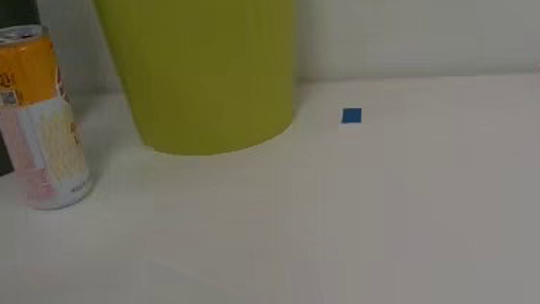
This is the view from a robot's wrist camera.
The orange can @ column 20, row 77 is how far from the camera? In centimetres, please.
39.4 centimetres.
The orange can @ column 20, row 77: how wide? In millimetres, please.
50 millimetres.
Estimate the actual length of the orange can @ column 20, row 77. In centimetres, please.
13.9 centimetres.
